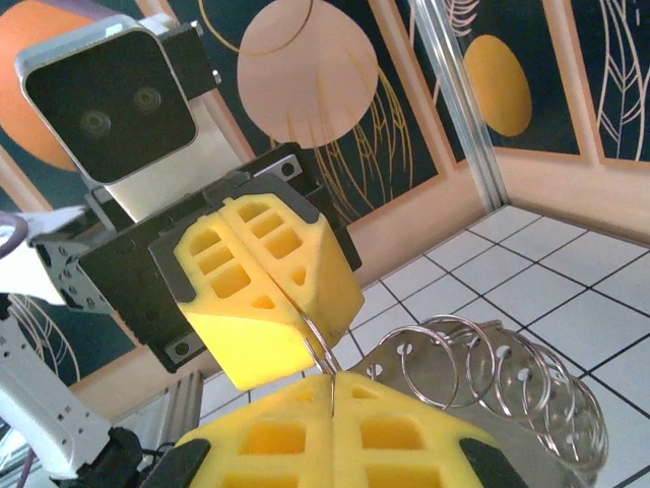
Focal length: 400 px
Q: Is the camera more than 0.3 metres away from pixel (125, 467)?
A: yes
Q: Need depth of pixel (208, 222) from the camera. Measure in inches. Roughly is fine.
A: 5 inches
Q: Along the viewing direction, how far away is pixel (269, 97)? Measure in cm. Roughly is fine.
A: 71 centimetres
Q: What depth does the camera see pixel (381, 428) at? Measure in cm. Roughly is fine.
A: 7 centimetres
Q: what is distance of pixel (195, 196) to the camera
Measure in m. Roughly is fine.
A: 0.15 metres
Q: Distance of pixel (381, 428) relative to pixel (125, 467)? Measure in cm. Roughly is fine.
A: 54 centimetres
